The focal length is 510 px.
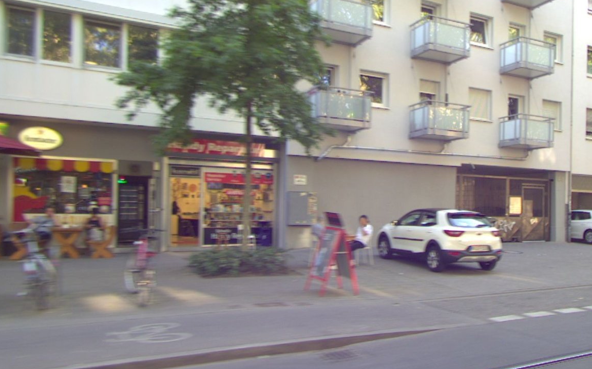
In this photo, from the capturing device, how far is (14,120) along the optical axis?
14782 millimetres

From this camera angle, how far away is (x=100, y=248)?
13.8 meters

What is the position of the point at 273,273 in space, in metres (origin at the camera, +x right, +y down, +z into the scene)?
(-0.43, 1.77, 10.59)

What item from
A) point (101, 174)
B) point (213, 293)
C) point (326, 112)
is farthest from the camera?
point (101, 174)

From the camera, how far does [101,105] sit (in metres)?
14.5

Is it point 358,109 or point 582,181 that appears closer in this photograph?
point 358,109

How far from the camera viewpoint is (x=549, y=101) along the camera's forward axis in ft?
66.8

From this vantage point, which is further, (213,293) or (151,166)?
(151,166)

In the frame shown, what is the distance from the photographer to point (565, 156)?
20349 mm

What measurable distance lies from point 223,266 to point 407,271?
13.2 feet

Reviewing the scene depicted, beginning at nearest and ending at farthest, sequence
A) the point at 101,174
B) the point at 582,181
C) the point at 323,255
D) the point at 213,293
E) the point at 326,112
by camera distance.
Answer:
the point at 213,293
the point at 323,255
the point at 326,112
the point at 101,174
the point at 582,181

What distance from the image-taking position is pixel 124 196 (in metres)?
17.4

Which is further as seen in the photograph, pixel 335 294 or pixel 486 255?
pixel 486 255

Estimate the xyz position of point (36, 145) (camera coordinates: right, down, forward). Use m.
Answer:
(-6.91, -0.98, 14.92)

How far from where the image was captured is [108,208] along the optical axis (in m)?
18.1

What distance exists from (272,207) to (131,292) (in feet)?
30.0

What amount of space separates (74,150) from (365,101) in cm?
842

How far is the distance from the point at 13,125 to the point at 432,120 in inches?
477

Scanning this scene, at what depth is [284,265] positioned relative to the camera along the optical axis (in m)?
11.3

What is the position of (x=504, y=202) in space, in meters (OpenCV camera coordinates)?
(8.54, 0.69, 19.73)

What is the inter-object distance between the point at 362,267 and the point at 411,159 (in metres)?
7.33

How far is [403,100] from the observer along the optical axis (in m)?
17.6

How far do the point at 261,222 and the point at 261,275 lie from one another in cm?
692
